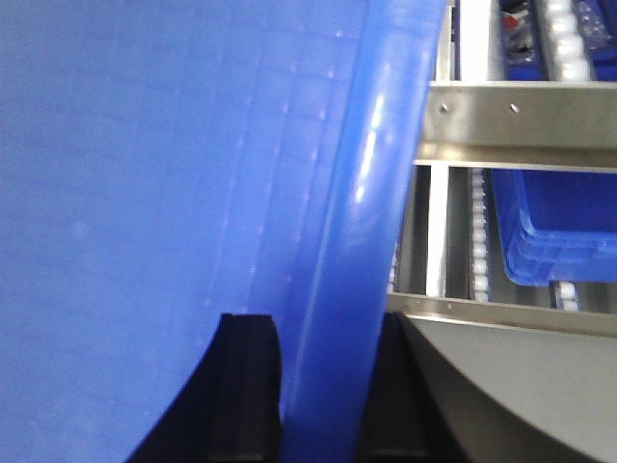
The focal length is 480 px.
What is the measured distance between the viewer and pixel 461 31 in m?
0.457

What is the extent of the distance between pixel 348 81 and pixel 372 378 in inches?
4.68

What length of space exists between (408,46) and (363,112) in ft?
0.050

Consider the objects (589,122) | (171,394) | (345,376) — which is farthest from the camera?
(589,122)

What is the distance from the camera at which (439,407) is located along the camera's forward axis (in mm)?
74

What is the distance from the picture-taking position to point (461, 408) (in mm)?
74

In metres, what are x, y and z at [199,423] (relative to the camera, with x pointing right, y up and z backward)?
(-0.017, -0.032, -0.075)

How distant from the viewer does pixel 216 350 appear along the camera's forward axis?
95 millimetres

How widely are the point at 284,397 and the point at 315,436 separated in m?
0.011

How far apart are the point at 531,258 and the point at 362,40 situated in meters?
0.829

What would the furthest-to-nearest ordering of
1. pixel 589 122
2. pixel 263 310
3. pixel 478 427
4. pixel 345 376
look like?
1. pixel 589 122
2. pixel 263 310
3. pixel 345 376
4. pixel 478 427

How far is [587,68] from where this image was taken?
434 mm

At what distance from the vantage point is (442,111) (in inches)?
16.19

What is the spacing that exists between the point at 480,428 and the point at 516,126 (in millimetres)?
387

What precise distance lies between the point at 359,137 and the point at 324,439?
57 millimetres

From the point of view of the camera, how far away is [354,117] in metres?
0.098

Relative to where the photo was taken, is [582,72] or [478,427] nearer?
[478,427]

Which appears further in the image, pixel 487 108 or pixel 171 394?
pixel 487 108

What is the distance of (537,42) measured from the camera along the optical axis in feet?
1.572

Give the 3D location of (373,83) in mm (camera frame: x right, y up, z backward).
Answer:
(13, 26, -95)

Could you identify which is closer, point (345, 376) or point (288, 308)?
point (345, 376)

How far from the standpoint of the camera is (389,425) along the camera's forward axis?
3.09 inches

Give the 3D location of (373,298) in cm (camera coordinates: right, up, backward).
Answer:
(1.3, -1.6, -9.2)
